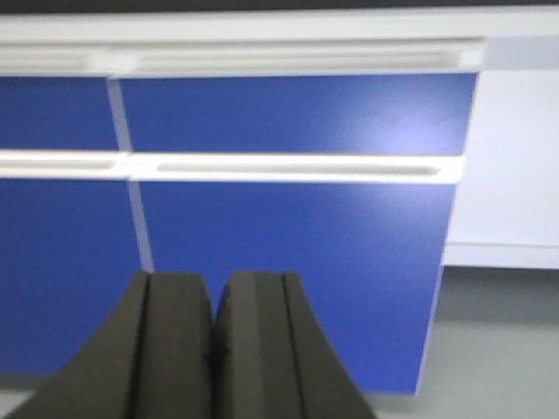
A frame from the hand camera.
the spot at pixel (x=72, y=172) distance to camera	28.6 inches
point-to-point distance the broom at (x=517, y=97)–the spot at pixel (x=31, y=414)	no broom in this image
